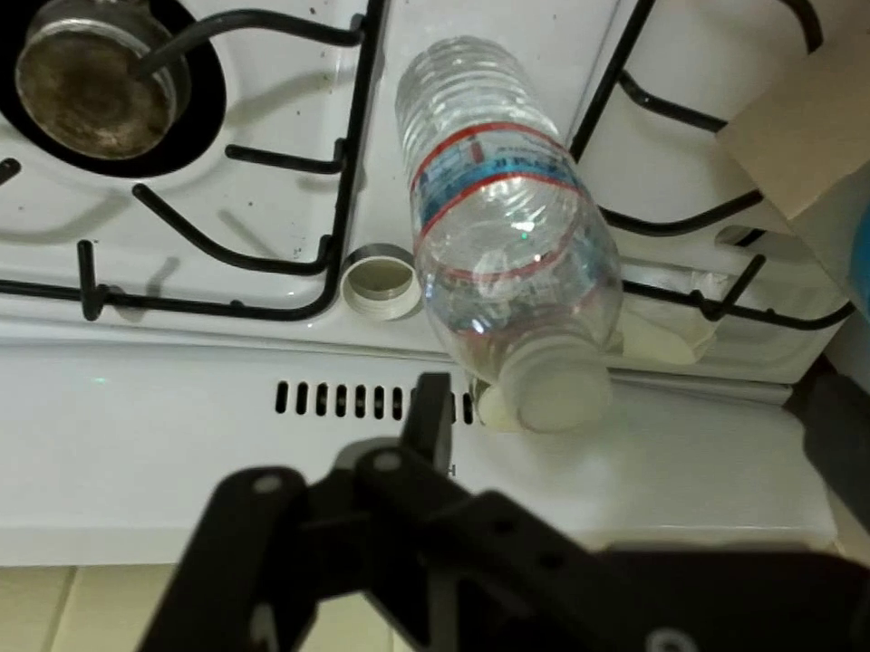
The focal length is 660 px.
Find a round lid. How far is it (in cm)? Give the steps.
Location: (555, 374)
Endpoints: (503, 394), (607, 373)
Size in the image = √((607 - 503)² + (394 - 373)²) = 106 px
Real size ≈ 2.8 cm
Distance = focal length · real size / size in the image = 660 · 2.8 / 106 = 17.4 cm
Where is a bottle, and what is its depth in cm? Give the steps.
Location: (518, 268)
Endpoints: (415, 257), (600, 212)
Size in the image = √((600 - 415)² + (257 - 212)²) = 190 px
Real size ≈ 5.8 cm
Distance = focal length · real size / size in the image = 660 · 5.8 / 190 = 20.1 cm
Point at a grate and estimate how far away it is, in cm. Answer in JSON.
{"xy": [345, 401], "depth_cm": 38.8}
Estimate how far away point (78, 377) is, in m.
0.355
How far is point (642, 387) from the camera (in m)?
0.469
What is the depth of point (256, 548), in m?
0.092
